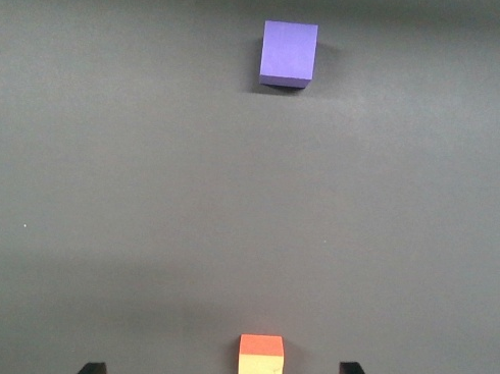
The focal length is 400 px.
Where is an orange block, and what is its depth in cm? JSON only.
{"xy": [260, 352], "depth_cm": 53.7}
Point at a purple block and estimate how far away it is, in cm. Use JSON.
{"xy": [290, 42], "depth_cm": 44.5}
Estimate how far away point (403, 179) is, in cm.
53.2
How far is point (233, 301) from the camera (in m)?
0.574
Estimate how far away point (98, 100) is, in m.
0.528
